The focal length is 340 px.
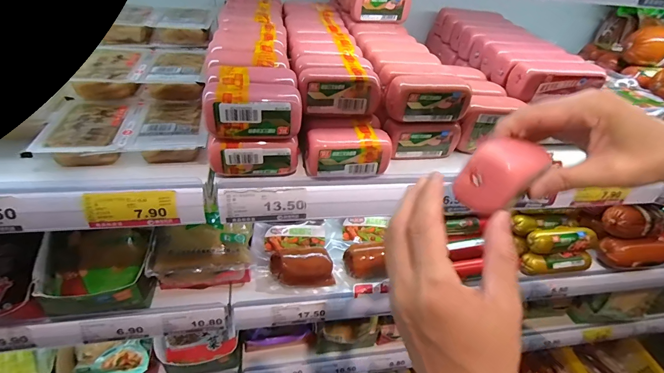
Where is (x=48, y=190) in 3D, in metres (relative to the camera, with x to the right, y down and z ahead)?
(-0.291, 0.004, 0.347)

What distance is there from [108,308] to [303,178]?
1.138ft

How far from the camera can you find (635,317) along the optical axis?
2.637ft

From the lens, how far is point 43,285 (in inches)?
18.04

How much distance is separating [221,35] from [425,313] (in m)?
0.43

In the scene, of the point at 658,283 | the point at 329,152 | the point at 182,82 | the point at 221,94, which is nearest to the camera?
the point at 221,94

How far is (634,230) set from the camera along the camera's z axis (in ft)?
2.06

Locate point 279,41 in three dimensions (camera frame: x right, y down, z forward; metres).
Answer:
(-0.073, -0.202, 0.472)

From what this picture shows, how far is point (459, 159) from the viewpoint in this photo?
0.48 m

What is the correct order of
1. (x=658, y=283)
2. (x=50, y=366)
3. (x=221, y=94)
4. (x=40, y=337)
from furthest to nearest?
(x=658, y=283), (x=50, y=366), (x=40, y=337), (x=221, y=94)

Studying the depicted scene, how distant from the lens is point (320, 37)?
0.51 meters

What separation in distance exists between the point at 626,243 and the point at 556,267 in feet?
0.48

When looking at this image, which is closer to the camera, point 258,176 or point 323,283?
point 258,176

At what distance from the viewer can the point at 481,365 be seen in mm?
202

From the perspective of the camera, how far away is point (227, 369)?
67.1cm

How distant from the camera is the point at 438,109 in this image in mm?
420

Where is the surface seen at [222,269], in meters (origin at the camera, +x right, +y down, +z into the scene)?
(-0.166, 0.127, 0.516)

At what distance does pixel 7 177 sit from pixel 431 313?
0.43 meters

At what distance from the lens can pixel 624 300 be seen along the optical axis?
31.72 inches

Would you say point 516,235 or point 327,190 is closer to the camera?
point 327,190

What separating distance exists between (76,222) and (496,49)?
2.042 ft

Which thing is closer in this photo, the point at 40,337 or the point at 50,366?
the point at 40,337

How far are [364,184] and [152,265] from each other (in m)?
0.33
